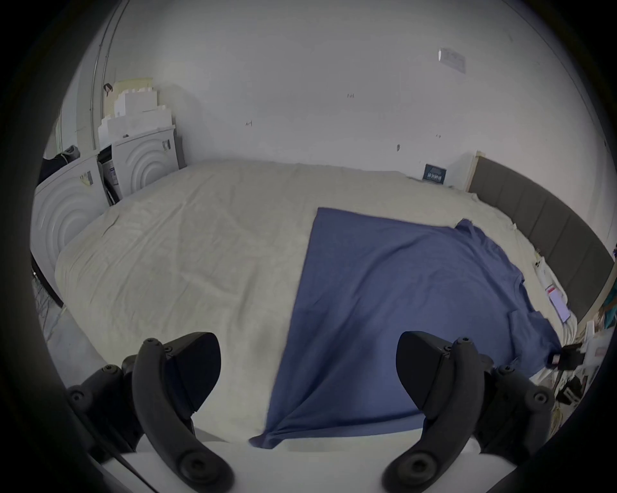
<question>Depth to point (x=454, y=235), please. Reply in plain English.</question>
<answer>Close to 42.2 cm.</answer>
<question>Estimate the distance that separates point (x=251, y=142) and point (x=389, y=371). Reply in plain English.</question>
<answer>Close to 133.3 cm.</answer>
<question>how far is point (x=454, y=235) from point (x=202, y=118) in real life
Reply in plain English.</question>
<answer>160.3 cm or so.</answer>
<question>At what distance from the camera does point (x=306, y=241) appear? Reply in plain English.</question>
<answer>Depth: 37.9 cm.</answer>
